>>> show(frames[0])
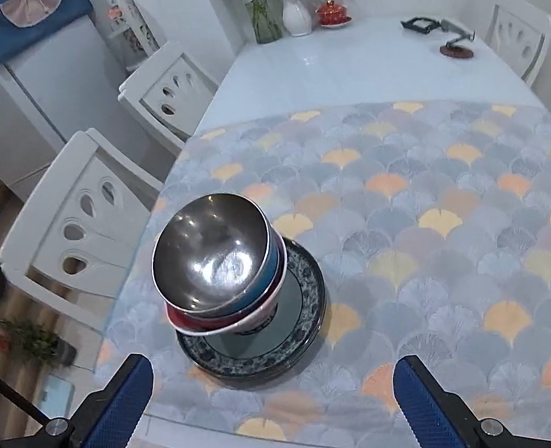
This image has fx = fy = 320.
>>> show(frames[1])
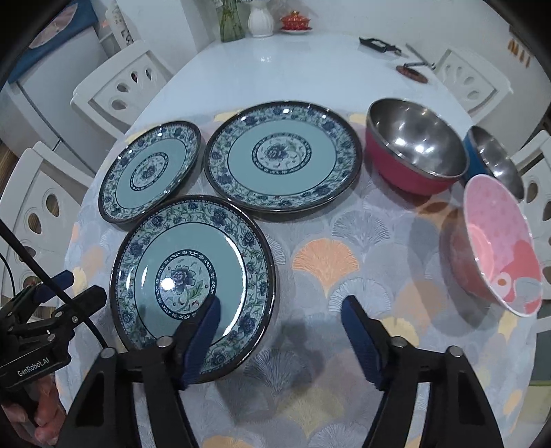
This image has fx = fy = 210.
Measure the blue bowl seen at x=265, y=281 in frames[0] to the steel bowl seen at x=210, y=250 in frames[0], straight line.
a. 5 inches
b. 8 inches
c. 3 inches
c
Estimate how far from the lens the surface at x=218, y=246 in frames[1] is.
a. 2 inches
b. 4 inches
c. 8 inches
c
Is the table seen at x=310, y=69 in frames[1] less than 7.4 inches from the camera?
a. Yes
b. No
b
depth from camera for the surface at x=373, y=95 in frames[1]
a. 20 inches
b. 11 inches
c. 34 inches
b
